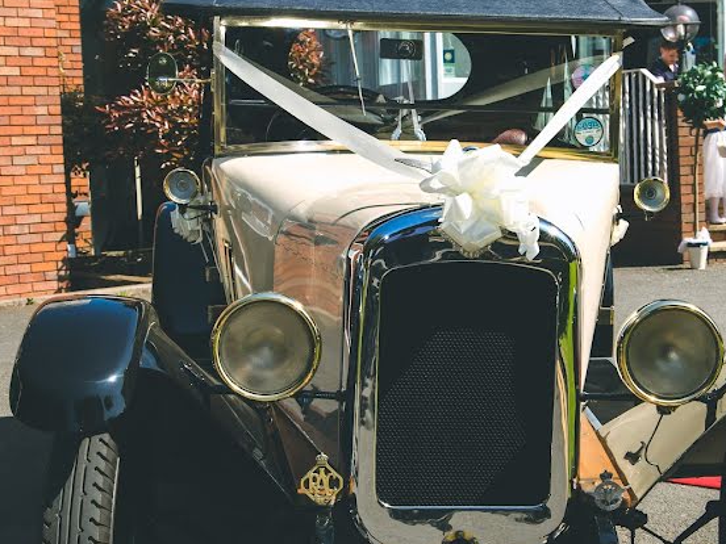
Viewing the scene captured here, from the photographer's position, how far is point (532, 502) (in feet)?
10.8

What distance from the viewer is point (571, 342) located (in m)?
3.26

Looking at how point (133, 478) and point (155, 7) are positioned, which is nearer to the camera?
point (133, 478)

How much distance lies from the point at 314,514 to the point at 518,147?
2.02 meters

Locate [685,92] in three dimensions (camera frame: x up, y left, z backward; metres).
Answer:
(1.72, -3.09, -11.91)

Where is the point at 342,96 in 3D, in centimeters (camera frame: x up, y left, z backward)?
(66, 8, -478)

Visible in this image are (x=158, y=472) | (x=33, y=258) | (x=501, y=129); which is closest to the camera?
(x=158, y=472)

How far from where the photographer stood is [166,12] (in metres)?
4.90

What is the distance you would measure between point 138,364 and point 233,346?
28 centimetres

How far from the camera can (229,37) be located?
191 inches

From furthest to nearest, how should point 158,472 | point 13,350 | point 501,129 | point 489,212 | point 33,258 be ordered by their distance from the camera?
point 33,258, point 13,350, point 501,129, point 158,472, point 489,212

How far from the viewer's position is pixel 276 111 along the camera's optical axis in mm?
4863

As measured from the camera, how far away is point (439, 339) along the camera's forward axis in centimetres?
323

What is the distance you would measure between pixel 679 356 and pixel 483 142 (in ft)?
5.30

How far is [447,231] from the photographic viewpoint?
123 inches

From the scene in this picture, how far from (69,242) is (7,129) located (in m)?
1.18

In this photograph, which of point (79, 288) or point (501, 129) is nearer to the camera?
point (501, 129)

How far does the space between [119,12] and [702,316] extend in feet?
36.4

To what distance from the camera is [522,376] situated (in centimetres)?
326

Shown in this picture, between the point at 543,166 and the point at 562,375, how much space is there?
1.40 m

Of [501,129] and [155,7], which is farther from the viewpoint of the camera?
[155,7]

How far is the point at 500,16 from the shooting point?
15.4 feet

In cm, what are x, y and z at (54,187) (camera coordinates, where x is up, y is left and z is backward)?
(76, 277, -1156)
